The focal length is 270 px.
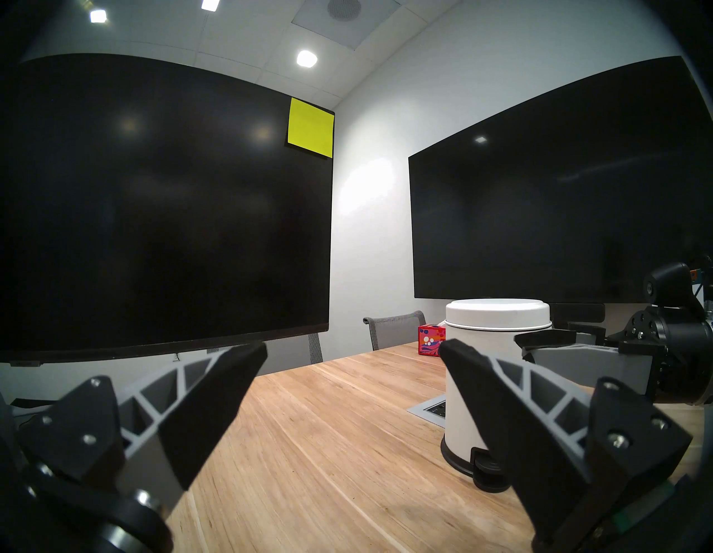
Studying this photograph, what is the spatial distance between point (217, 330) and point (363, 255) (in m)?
2.163

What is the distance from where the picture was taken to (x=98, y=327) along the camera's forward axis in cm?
25.0

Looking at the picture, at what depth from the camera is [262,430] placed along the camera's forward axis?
1.758ft

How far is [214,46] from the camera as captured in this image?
76.74 inches

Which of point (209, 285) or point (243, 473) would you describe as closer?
point (209, 285)

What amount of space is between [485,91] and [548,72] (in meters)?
0.388

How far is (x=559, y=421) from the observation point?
6.0cm

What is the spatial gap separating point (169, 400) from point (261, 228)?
0.316m

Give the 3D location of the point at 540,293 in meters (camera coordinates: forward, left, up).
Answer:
(1.132, -0.825, -0.083)

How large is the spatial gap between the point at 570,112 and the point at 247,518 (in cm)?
163.2

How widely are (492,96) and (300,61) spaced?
1788 millimetres

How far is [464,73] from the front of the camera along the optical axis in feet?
5.102

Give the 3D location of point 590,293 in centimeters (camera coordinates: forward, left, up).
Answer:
(96.1, -94.5, -7.5)

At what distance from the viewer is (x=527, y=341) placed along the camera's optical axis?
25.5 centimetres

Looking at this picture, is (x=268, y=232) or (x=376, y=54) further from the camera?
(x=376, y=54)

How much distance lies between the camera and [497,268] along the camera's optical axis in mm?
1300

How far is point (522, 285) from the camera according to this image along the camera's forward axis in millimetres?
1199

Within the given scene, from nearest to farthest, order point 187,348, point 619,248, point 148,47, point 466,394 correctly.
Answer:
point 466,394, point 187,348, point 619,248, point 148,47

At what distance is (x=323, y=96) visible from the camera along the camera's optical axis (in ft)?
9.076

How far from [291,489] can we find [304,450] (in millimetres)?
106

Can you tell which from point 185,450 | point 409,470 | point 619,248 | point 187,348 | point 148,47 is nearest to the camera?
point 185,450

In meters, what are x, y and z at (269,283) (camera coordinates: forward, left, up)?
(0.375, 0.119, -0.011)

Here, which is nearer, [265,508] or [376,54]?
[265,508]
